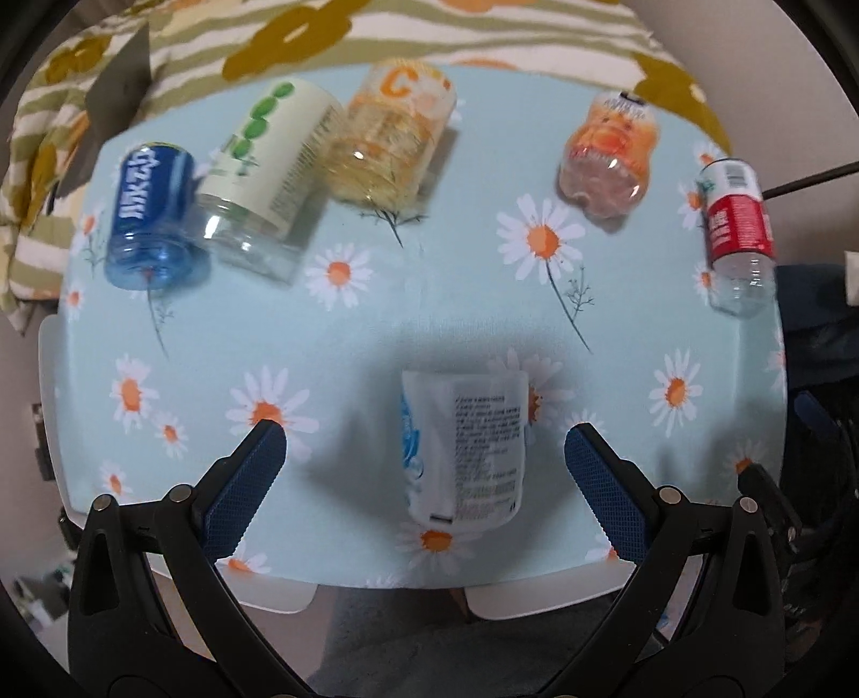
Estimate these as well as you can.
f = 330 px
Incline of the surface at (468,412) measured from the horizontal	3°
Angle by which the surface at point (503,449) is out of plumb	70°
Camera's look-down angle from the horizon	87°
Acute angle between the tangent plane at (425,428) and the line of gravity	52°
